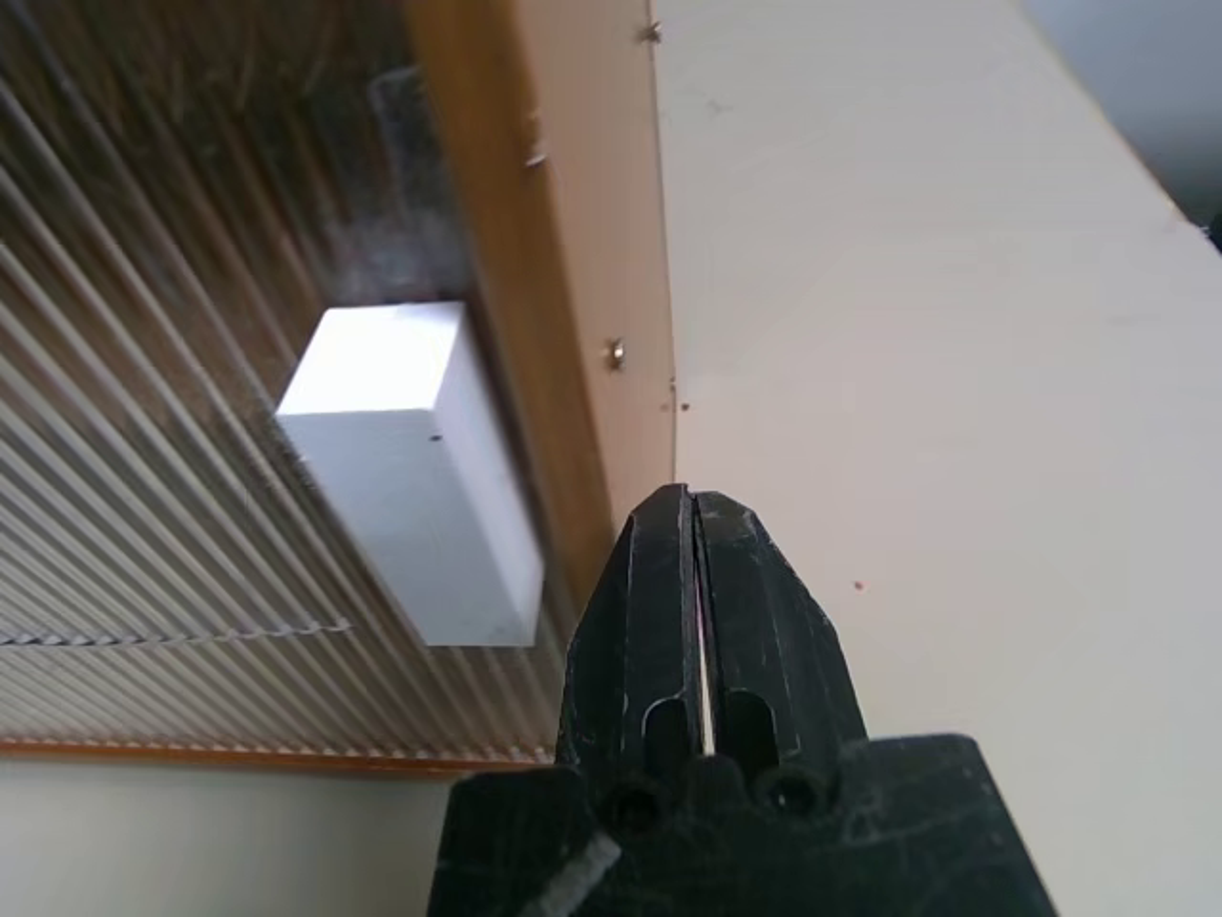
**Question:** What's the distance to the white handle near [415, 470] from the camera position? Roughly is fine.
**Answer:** 8 centimetres

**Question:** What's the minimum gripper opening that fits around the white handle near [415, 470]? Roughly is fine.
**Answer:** 2 centimetres

